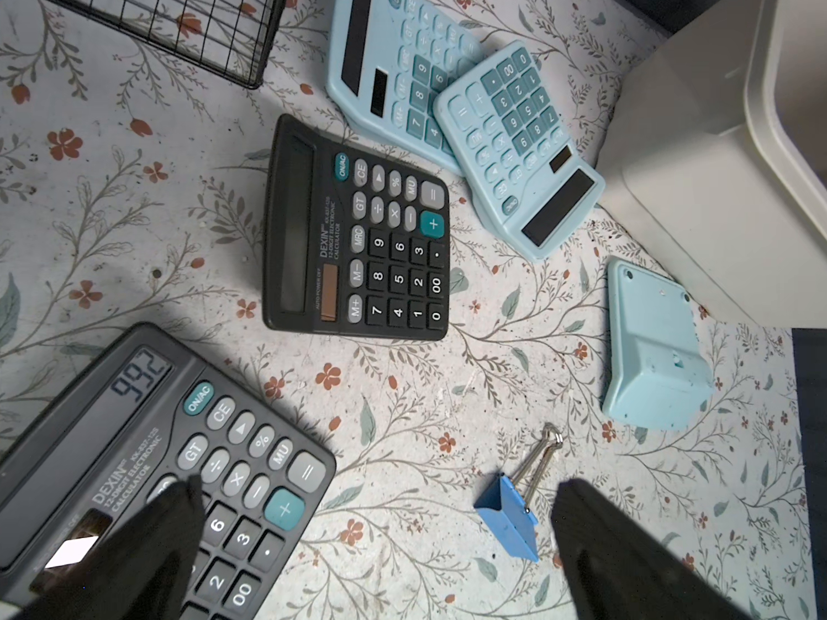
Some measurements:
For the fingertips to be even with the blue binder clip at <500, 505>, the arm must advance 112 mm.
The camera is separated from the blue calculator at <537, 188> by 310 mm.
Relative to the gripper, the blue calculator at <537, 188> is on the right.
Depth aside, aligning with the blue binder clip at <500, 505> needs a move of 93 mm right and 166 mm down.
The side offset from the fingertips to the black calculator at <357, 262> works out to 10 mm left.
The fingertips would draw level with the black calculator at <357, 262> after a forward move of 161 mm.
